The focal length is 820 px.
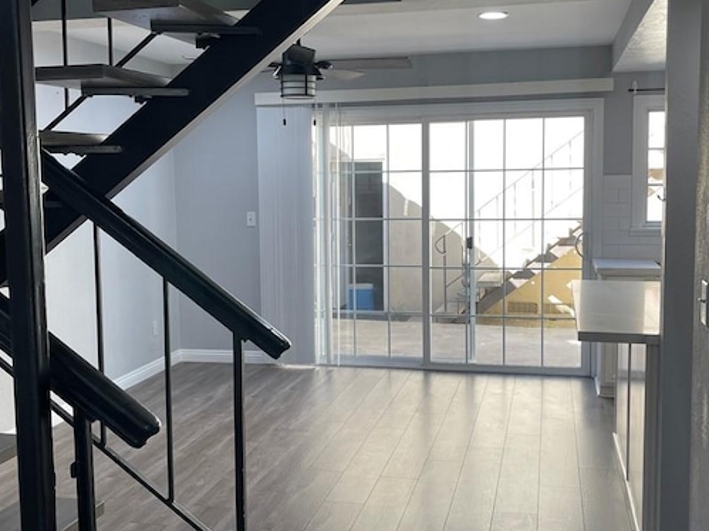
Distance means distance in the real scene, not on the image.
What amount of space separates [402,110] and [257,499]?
3.53 meters

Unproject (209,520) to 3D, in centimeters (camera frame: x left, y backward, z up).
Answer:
(65, -368, -114)

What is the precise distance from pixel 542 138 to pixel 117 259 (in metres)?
3.28

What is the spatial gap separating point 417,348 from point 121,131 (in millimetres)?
4140

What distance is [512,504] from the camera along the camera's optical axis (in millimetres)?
3810

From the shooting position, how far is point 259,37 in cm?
282

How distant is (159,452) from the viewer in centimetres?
458

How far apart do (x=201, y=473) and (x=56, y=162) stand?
271 cm

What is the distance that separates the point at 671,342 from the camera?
3118 mm

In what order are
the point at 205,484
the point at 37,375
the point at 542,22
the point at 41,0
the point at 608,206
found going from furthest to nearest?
the point at 608,206, the point at 542,22, the point at 205,484, the point at 41,0, the point at 37,375

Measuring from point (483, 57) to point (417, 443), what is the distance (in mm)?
3076

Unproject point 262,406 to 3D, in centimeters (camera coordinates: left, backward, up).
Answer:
(62, -553, -95)

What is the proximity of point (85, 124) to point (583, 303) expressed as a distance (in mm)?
3453

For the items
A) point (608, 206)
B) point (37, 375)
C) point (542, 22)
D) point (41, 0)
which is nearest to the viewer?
point (37, 375)

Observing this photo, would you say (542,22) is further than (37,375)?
Yes

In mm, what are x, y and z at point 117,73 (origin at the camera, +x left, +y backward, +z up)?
(729, -2502, 591)

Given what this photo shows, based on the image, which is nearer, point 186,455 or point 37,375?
point 37,375

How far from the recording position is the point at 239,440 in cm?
188

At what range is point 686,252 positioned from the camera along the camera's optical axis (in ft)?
10.1

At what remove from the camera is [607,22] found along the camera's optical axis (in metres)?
5.13

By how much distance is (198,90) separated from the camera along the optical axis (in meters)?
2.86

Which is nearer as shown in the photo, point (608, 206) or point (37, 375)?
point (37, 375)

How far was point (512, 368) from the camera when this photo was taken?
640cm
